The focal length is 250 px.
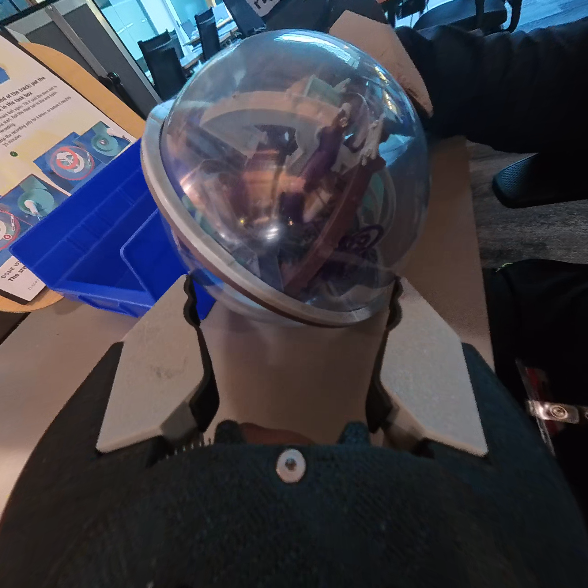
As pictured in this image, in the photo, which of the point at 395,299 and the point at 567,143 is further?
the point at 567,143

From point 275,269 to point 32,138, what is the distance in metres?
0.444

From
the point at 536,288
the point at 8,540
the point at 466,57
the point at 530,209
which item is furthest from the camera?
the point at 530,209

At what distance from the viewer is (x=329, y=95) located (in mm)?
95

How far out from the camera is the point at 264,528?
0.042 meters

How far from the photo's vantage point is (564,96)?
0.238 m

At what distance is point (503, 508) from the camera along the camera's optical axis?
4.7 centimetres

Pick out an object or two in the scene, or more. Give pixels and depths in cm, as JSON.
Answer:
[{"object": "instruction board", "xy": [38, 127], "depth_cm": 32.3}, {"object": "blue bin", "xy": [95, 241], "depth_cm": 31.7}, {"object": "tan table", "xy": [48, 365], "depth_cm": 29.1}, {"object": "maze ball", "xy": [286, 159], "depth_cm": 9.1}]

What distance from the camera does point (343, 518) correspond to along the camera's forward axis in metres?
0.043

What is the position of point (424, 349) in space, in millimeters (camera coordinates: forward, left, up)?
(81, -43, -18)

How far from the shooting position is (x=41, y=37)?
0.578 meters

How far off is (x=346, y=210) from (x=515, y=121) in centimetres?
30.7

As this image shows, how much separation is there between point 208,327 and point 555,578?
23.5 cm

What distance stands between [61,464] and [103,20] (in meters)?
1.097

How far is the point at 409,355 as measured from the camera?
7.9 centimetres

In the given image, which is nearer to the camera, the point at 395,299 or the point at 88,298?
the point at 395,299

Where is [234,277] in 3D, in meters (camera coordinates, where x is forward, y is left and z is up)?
(0.087, 0.021, 0.006)

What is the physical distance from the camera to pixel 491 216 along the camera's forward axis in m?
1.103
